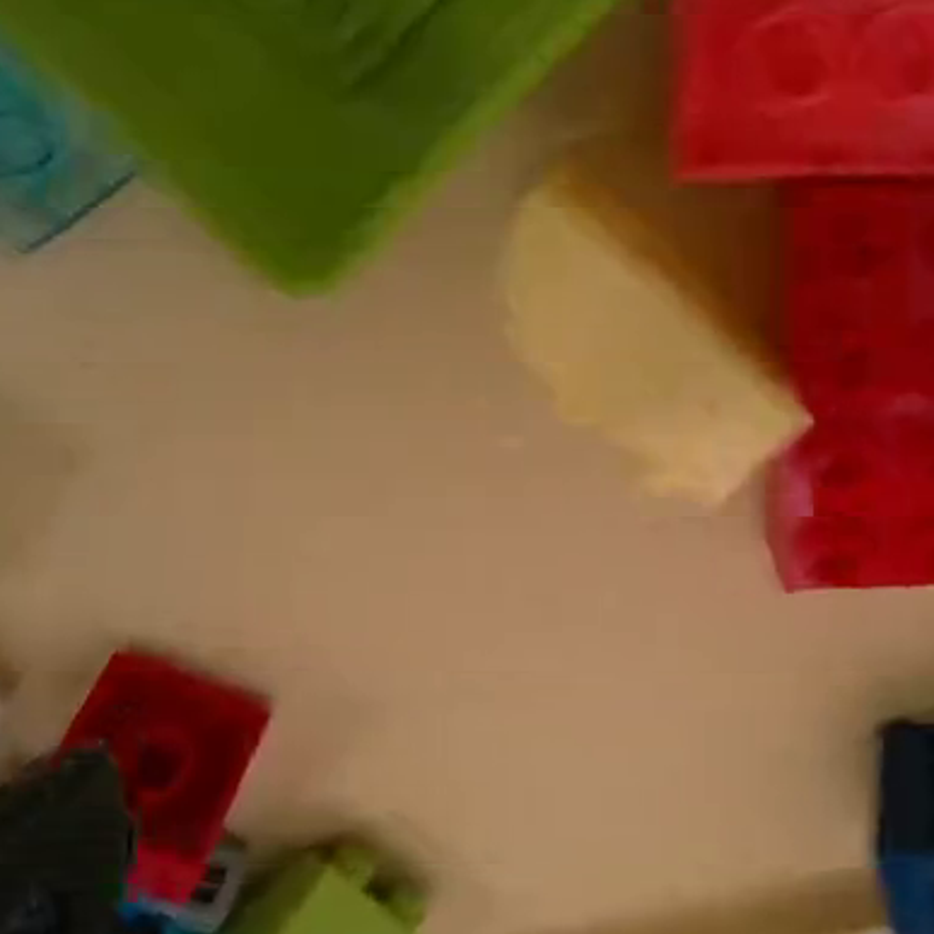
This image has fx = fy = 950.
If a visual-servo error is the red block located at 896,47's pixel position minus the pale yellow sloped block located at 640,360's, does the x part of that error point right or left?
Right

Calling sorted(objects, key=lambda o: o.y) on pixel coordinates with y pointing down, which is last, the pale yellow sloped block located at 640,360 or the red block located at 896,47?
The pale yellow sloped block

Would a person facing the camera see the red block located at 896,47 to the right of the pale yellow sloped block located at 640,360?
No

